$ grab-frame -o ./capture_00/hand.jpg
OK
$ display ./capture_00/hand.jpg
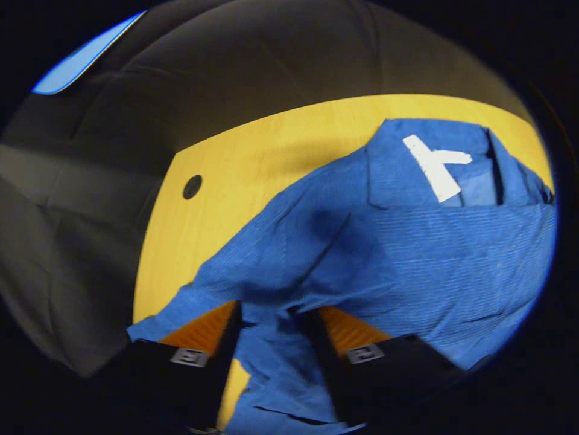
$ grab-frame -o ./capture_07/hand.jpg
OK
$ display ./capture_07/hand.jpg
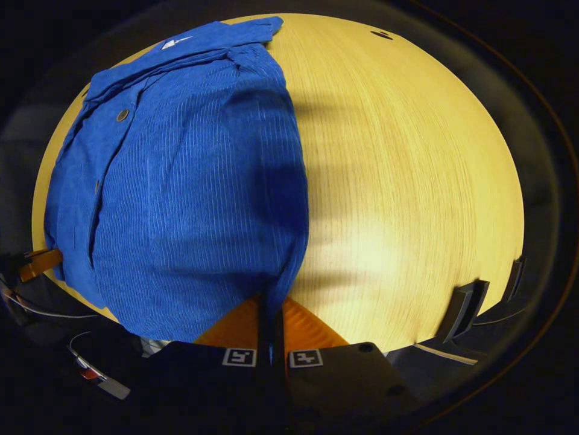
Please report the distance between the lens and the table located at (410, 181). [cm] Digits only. 14.0
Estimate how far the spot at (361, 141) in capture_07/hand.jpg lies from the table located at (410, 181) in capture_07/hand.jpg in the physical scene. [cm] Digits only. 5.6
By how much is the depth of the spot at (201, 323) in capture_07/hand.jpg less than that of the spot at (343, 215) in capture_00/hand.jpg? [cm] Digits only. 7.6
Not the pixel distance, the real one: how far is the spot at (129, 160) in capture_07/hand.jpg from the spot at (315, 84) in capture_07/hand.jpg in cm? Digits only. 20.8
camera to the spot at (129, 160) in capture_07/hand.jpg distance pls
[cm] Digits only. 13.2
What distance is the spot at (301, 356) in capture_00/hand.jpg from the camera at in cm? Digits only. 14.5
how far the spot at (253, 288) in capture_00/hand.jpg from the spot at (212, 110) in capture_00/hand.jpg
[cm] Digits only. 35.8
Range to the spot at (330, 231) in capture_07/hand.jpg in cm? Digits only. 13.8
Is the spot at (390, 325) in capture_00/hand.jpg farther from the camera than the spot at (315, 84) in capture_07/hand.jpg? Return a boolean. False
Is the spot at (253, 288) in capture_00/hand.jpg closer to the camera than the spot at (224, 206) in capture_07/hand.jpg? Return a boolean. False
